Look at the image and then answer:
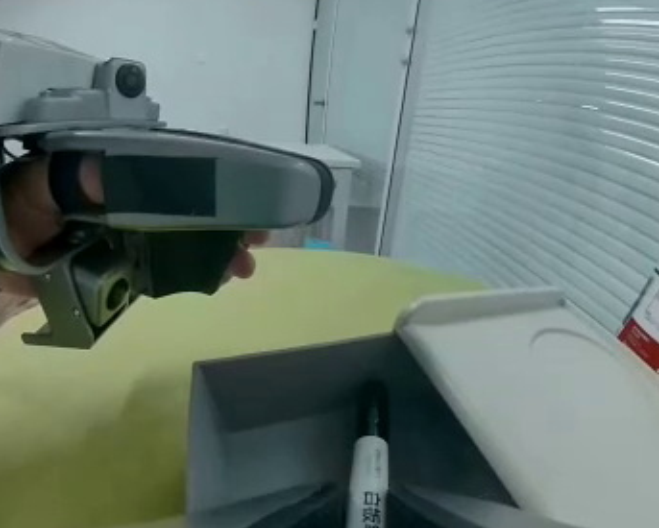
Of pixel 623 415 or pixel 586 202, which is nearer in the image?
pixel 623 415

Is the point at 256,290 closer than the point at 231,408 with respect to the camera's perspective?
No

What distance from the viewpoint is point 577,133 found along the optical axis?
14.31 inches

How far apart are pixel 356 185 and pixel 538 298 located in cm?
109.1

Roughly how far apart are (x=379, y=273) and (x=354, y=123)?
3.775ft

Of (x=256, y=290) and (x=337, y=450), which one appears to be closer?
(x=337, y=450)

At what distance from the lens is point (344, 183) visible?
1.124 meters

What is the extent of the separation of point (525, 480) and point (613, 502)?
4.2cm

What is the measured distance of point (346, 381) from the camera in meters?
0.158

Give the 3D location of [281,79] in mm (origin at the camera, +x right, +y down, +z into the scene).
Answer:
(-447, -1675, 2561)

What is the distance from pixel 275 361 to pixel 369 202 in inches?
42.50

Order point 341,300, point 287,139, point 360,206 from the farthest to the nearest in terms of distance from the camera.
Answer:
point 287,139 → point 360,206 → point 341,300

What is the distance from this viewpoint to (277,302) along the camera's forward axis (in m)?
0.331

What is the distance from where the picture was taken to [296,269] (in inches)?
15.80

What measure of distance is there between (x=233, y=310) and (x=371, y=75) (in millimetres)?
1175

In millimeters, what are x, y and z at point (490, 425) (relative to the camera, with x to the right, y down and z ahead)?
(63, 61, 91)

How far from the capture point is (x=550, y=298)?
0.179m

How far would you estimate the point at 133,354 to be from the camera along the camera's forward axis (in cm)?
23.7

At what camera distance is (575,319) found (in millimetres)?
164

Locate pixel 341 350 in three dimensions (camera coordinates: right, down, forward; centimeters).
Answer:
(0.6, 4.5, 14.7)

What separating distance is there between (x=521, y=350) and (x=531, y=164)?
0.476m

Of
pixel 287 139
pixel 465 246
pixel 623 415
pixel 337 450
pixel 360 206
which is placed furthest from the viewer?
pixel 287 139

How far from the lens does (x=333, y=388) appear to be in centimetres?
15.9
